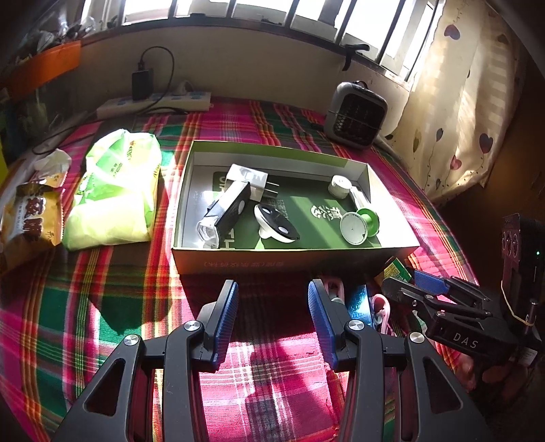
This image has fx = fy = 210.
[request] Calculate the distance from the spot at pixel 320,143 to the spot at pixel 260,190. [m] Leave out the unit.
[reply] 0.228
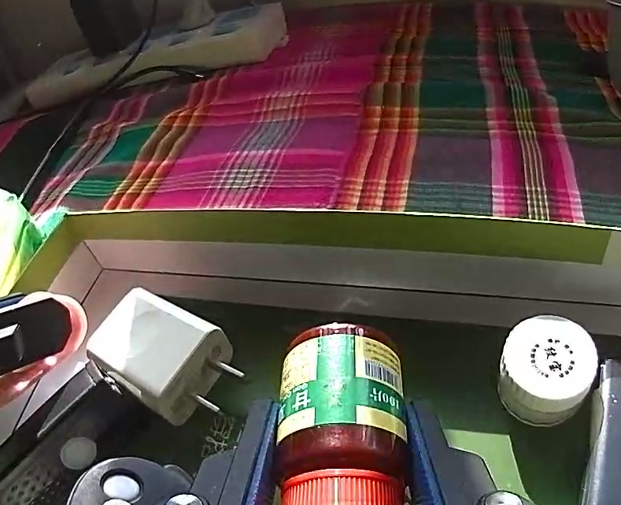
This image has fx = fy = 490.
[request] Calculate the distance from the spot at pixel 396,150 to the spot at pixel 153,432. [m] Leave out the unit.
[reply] 0.164
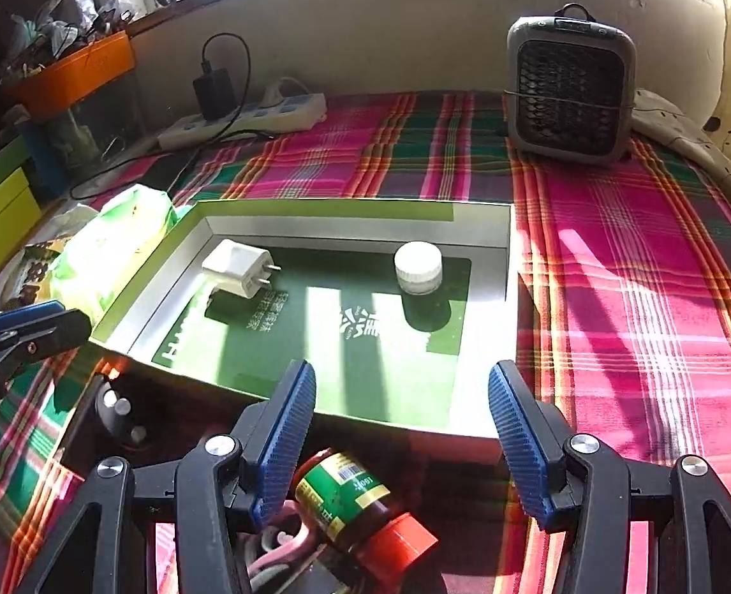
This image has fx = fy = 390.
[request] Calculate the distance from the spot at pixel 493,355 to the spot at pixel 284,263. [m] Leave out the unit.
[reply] 0.155
